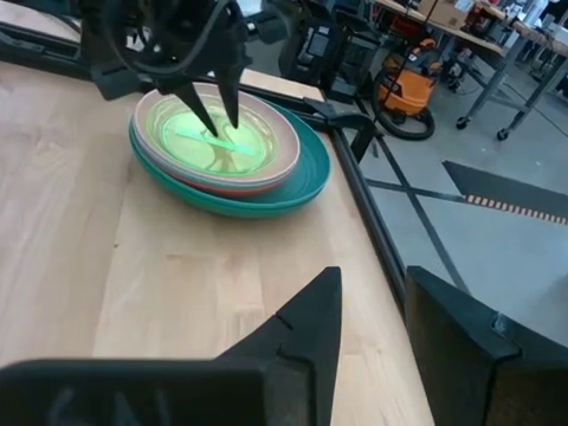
The teal plate at (x=291, y=191), left of the hand or right of it?
A) right B) left
B
Along the tool's pointing axis, how far past the tip is the teal plate at (x=291, y=191)?
A) 173.0 cm B) 61.5 cm C) 36.7 cm D) 103.2 cm
C
